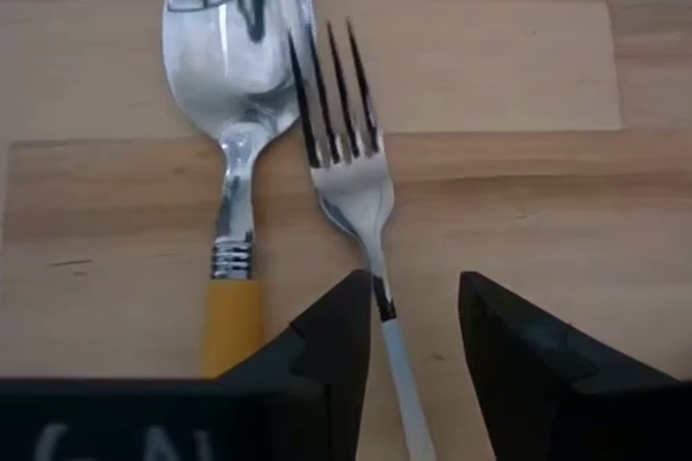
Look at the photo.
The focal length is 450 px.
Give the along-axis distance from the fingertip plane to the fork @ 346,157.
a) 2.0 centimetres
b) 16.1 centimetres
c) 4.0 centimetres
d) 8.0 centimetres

a

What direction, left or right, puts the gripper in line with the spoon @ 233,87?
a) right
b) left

b

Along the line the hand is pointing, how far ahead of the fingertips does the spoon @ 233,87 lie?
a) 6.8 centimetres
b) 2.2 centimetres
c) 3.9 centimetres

b

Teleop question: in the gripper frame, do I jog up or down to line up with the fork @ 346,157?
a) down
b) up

b

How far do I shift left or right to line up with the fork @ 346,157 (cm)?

1.9 centimetres to the left

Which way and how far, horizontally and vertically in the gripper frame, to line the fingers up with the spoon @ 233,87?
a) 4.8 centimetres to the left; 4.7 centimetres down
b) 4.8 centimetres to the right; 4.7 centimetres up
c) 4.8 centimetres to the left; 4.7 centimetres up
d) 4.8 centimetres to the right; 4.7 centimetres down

c

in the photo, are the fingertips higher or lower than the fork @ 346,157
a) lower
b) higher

a

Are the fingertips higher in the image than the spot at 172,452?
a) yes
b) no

a

